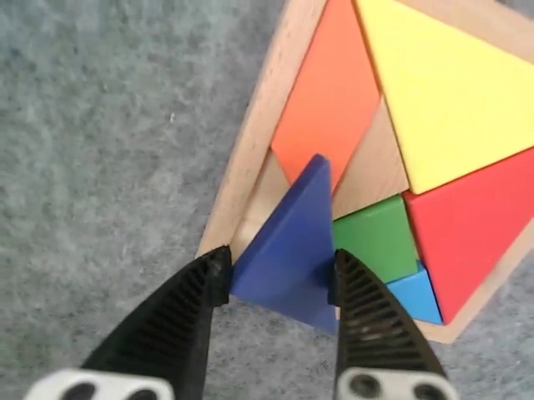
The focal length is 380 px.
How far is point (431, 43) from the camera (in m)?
0.112
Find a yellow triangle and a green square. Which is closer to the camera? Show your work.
Yellow triangle: pixel (446, 83), depth: about 11.9 cm
Green square: pixel (375, 237), depth: about 14.6 cm
Comparison: 11.9 < 14.6
Closer: yellow triangle
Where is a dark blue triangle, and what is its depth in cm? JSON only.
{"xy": [292, 245], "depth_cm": 11.5}
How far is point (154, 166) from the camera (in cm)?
12.6
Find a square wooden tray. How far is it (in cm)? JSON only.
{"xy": [251, 125], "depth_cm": 11.7}
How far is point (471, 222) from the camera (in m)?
0.147
